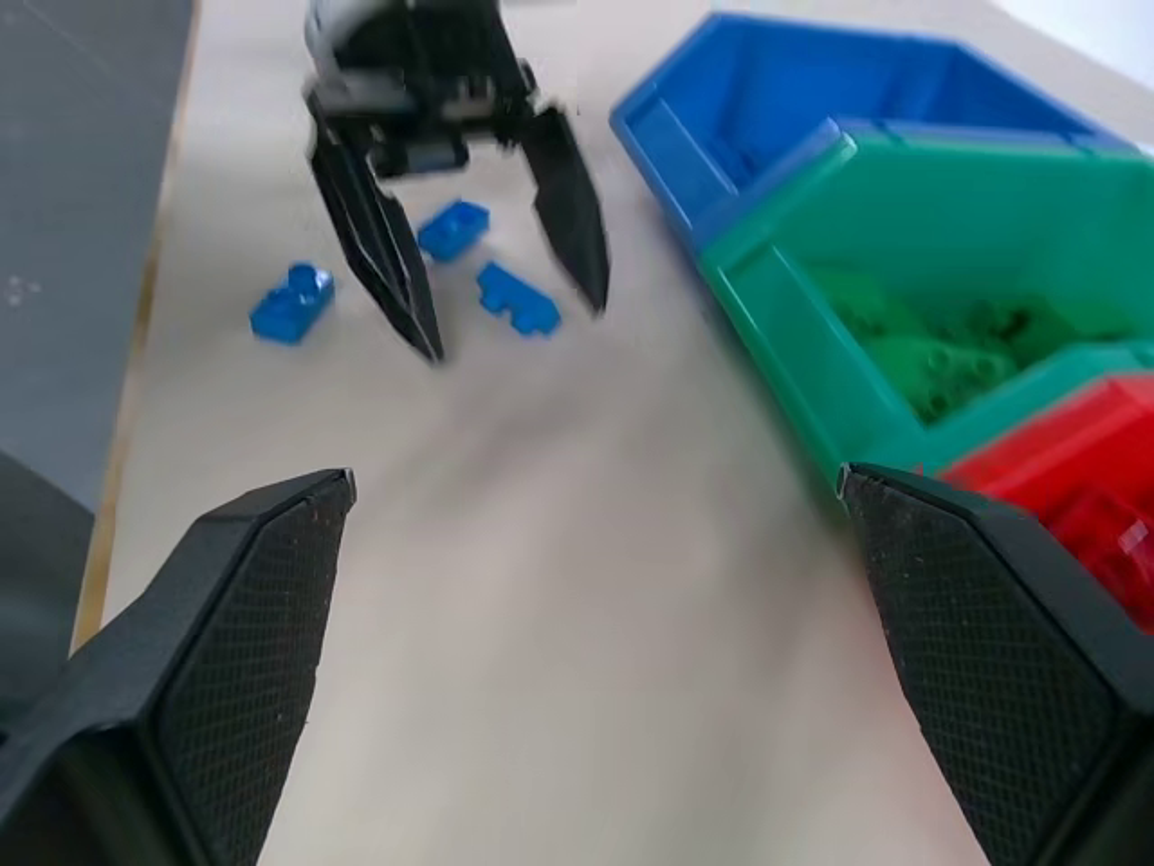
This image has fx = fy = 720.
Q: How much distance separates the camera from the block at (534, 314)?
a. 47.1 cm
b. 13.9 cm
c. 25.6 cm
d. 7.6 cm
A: c
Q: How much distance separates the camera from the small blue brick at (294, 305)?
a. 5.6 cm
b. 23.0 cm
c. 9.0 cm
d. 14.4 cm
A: b
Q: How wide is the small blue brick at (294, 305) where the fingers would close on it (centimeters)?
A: 1.6 cm
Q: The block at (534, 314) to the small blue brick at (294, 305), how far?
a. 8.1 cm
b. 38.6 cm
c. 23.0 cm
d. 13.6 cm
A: a
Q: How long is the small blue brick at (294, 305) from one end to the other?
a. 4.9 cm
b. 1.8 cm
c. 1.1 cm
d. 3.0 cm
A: d
